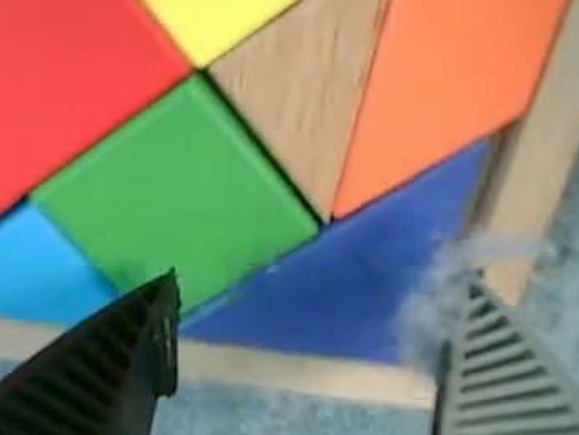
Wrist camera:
Quick one: depth of pixel (338, 96), in cm?

Approximately 12 centimetres.

please estimate depth for pixel (20, 101)
I need it in cm.

Approximately 11 centimetres.

The wood-coloured triangle at (309, 110) is how far from pixel (230, 212), in cm?

Approximately 2 centimetres.

